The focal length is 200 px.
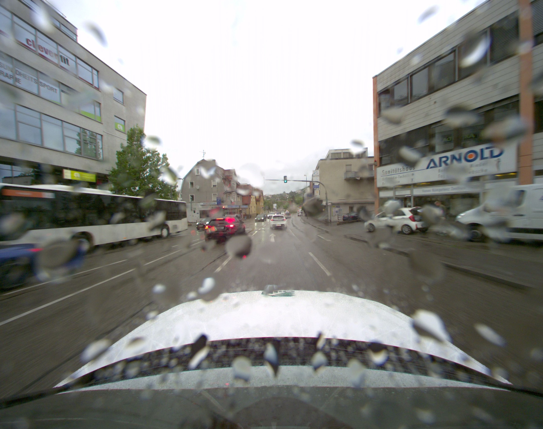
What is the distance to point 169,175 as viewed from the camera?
83.3ft

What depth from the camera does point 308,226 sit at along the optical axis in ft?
74.7

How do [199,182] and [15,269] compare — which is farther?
[199,182]

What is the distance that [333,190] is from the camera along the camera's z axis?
35927mm

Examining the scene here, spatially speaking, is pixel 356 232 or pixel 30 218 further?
pixel 356 232

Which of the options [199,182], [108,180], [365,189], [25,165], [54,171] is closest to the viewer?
[25,165]

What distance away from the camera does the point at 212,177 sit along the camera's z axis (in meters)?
43.8

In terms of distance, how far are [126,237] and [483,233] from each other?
16.9 metres

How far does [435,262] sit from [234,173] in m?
47.1

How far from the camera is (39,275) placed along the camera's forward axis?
5.10 m

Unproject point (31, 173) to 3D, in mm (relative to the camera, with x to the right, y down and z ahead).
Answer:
(-21651, -3507, 18058)

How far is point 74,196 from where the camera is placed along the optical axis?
8.73m

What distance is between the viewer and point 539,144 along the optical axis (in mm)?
8724

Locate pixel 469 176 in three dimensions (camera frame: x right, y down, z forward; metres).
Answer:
(10.37, -1.93, 10.82)

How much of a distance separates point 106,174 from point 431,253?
3030cm

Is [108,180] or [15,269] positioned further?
[108,180]

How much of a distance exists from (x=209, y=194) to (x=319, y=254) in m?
40.3

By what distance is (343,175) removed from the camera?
35.6 metres

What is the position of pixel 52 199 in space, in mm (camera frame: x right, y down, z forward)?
(-8779, -527, 8017)

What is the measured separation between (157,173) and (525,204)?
27.9m

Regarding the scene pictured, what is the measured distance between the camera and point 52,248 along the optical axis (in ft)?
17.9

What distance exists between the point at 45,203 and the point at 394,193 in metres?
18.6

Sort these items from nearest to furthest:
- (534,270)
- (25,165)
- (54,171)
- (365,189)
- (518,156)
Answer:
(534,270)
(518,156)
(25,165)
(54,171)
(365,189)
